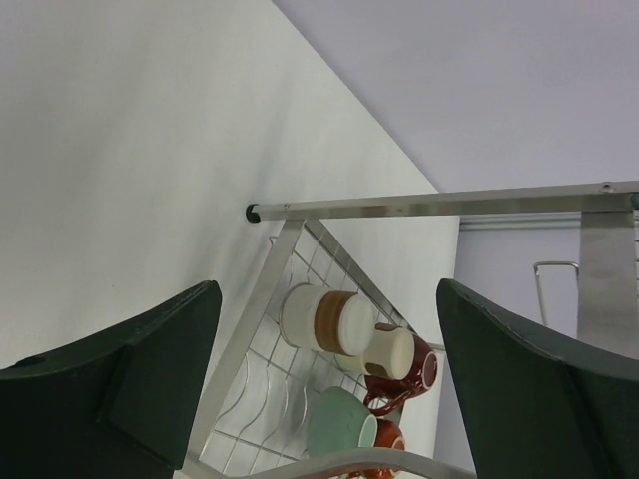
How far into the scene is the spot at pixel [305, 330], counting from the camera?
~41.8 cm

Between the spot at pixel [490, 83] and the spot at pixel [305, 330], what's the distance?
~45.6 cm

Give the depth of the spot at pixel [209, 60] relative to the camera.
~42.5 cm

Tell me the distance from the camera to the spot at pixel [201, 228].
~41.6 cm

